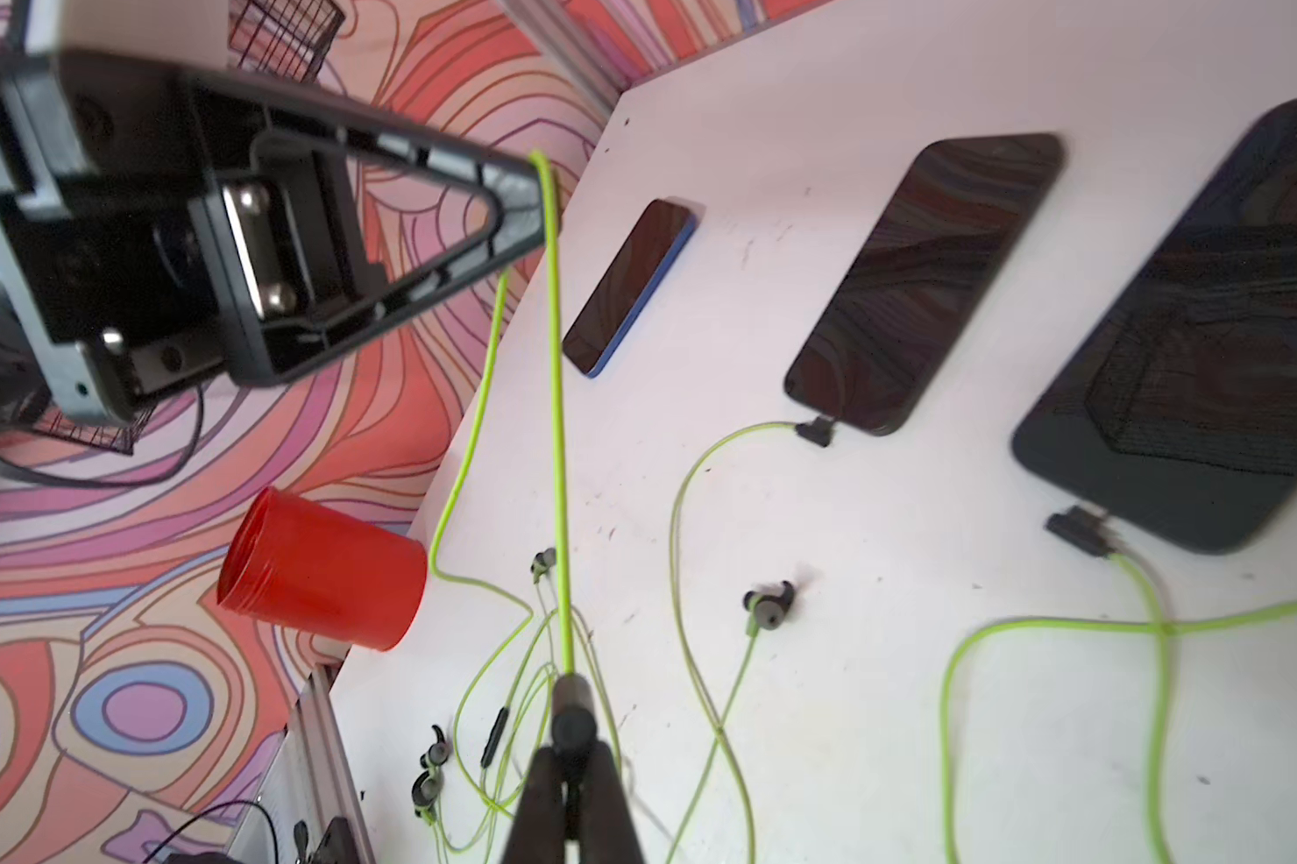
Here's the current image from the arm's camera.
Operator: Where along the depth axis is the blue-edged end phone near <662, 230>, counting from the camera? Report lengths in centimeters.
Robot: It's roughly 48.3 cm from the lens.
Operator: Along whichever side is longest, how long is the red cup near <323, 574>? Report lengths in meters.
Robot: 0.181 m end to end.
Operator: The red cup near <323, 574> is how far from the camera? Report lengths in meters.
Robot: Somewhere near 0.514 m.
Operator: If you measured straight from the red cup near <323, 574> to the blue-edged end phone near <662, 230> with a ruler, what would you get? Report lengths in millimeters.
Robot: Estimated: 397 mm.
